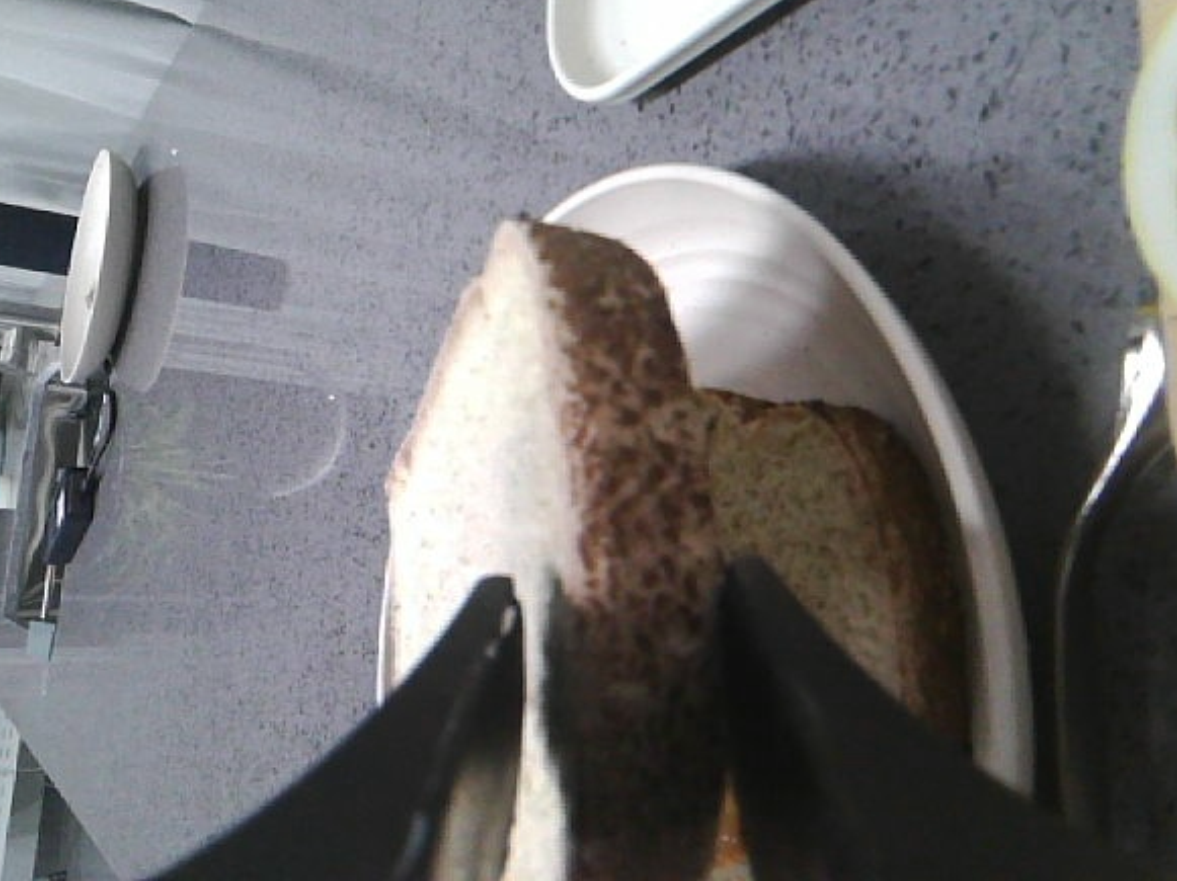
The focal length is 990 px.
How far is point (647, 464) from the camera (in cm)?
10.3
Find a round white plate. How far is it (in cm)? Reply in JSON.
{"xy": [104, 278], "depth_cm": 83.2}
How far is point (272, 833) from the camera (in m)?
0.07
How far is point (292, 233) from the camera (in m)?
0.49
